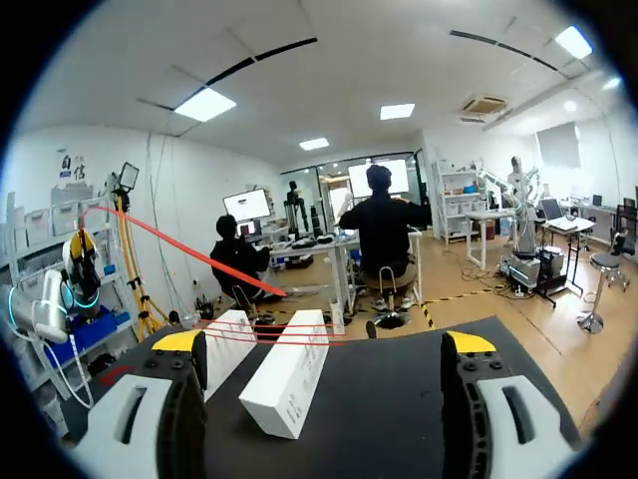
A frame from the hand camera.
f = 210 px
Operator: How big is the depth gap between point (399,86) and the blocks at (294,374), in centimetres? Leave out the unit.
Robot: 186
Operator: Please tell me the depth of point (207,89) as seen from the camera. Measure in centimetres. Leave out the unit.
Robot: 152
Operator: Tell me if point (337,205) is beyond 260 centimetres from the camera.
Robot: Yes
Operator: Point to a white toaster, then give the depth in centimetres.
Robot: Not in the image
